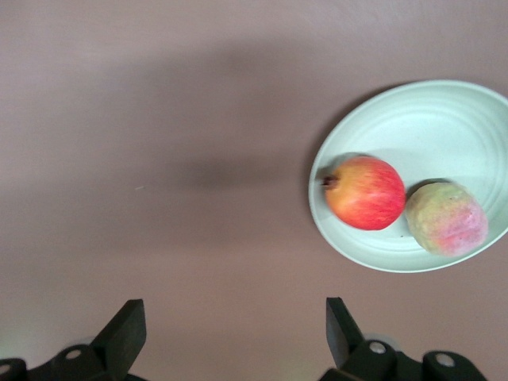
To aim straight at the plate @ (444,118), how far up or down in the gripper's own frame should the gripper travel, in mm? Reply in plain English. -> To bring the jaws onto the plate @ (444,118) vertically in the wrist view, the gripper should travel 117 millimeters up.
how much further forward from the fingertips to the plate @ (444,118)
[mm] Reply in plain English. -> The axial distance from the jaws to the plate @ (444,118) is 161 millimeters.
which way to nudge the arm for the plate @ (444,118), left or right
Reply in plain English. -> To line up with the plate @ (444,118), the gripper must shift right.
